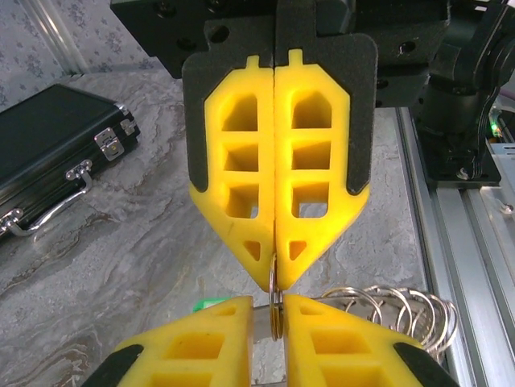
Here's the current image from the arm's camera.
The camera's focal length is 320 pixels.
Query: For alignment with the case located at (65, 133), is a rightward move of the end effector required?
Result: No
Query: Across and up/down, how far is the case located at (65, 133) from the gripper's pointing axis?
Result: 254 mm to the left, 30 mm down
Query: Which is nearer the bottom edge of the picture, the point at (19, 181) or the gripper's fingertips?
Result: The gripper's fingertips
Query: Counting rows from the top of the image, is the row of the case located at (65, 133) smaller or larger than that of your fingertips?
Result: Smaller
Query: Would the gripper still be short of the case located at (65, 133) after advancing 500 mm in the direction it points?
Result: No
